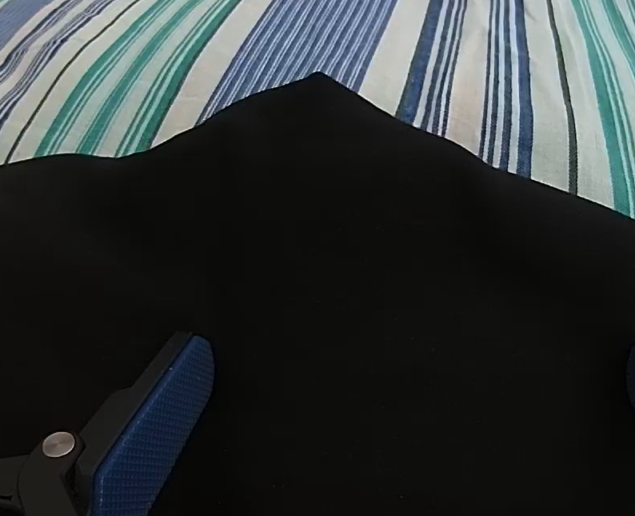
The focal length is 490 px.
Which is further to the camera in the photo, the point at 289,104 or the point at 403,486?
the point at 289,104

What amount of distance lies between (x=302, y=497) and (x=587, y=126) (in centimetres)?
14.0

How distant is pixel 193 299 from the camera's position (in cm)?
11.4

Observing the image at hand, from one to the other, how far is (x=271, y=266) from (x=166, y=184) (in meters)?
0.04

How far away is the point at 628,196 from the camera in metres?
0.13

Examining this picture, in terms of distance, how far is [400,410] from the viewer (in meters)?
0.10

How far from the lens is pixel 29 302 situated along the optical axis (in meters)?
0.12

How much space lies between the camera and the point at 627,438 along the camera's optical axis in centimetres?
8.7

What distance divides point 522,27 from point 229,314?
165 mm

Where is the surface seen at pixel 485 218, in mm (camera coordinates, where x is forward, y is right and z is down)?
(111, 39, -9)

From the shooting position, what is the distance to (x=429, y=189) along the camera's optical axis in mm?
115

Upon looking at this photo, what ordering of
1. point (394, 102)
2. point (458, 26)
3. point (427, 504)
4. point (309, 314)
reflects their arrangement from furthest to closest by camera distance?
point (458, 26)
point (394, 102)
point (309, 314)
point (427, 504)

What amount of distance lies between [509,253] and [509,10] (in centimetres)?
14.0

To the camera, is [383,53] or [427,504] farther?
[383,53]

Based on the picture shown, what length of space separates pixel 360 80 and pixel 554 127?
0.07 m

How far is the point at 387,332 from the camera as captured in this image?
0.10m

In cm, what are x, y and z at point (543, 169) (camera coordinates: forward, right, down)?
(13.4, 6.7, -2.6)

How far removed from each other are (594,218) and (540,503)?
69 mm

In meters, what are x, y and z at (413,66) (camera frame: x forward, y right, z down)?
(0.166, 0.033, -0.069)

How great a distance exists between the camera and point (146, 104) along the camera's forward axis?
16.7 cm

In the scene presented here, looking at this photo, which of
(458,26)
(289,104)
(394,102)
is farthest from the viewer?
(458,26)

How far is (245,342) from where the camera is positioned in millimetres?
109
